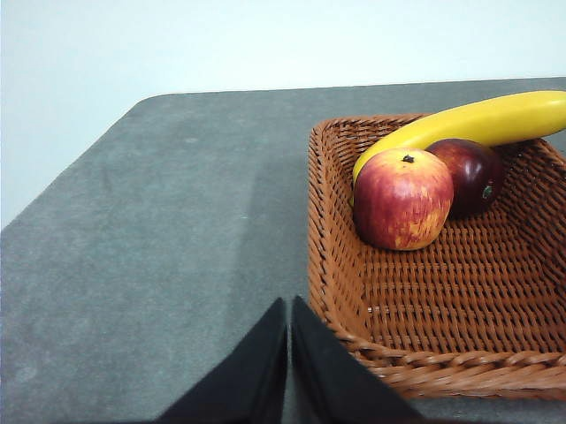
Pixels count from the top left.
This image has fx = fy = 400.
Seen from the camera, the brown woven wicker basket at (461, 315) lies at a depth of 25.5 cm.
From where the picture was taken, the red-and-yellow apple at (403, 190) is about 27.0 cm away.
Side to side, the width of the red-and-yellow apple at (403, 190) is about 6.8 cm.
